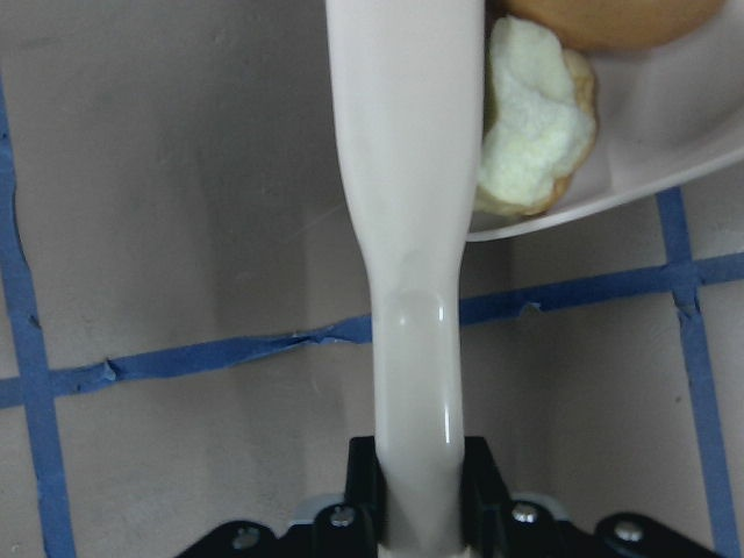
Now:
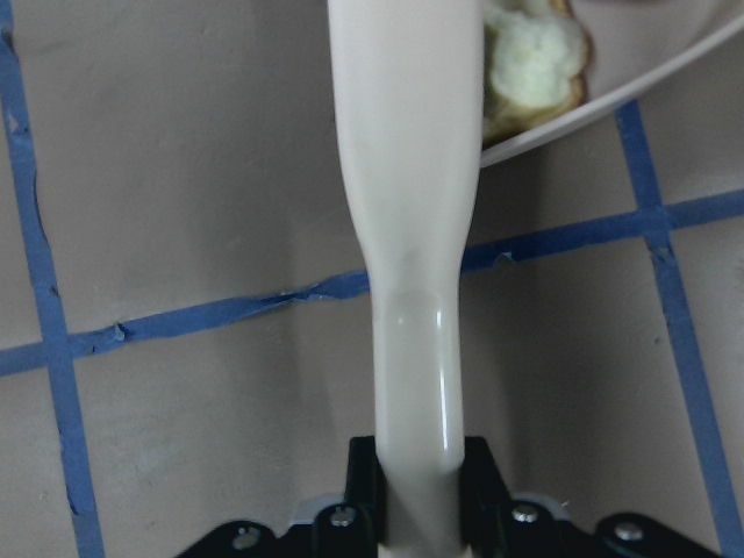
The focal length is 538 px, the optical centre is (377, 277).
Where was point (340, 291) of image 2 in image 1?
[356, 334]
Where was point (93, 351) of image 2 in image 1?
[78, 390]
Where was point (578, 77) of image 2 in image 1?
moved
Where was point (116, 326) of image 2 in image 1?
[106, 363]
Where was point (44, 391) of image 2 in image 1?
[21, 432]
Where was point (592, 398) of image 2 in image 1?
[610, 455]
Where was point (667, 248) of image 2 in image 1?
[694, 304]
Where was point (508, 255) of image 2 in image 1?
[536, 305]
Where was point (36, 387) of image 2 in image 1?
[11, 427]
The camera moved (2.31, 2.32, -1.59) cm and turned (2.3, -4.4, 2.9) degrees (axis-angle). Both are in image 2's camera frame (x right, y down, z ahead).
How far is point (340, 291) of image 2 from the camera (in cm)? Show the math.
Match in image 1: (356, 334)
Lens distortion: small
Corrected for the turn = (356, 334) rotated by (-2.3, 4.4, -2.9) degrees = (401, 356)
Parallax in y = 356 - 291 = 65 px
Pixels from centre = 356 - 277 = 79 px
Depth = (focal length · move down - pixels from centre · move ahead) / parallax = (538 · 2.32 - 79 · (-1.59)) / 65 = (1248.16 - (-125.61)) / 65 = 1373.77 / 65 = 21.1 cm
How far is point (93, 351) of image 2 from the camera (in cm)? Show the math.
Match in image 1: (78, 390)
Lens distortion: small
Corrected for the turn = (78, 390) rotated by (-2.3, 4.4, -2.9) degrees = (134, 422)
Parallax in y = 422 - 351 = 71 px
Pixels from centre = 422 - 277 = 145 px
Depth = (focal length · move down - pixels from centre · move ahead) / parallax = (538 · 2.32 - 145 · (-1.59)) / 71 = (1248.16 - (-230.55)) / 71 = 1478.71 / 71 = 20.8 cm
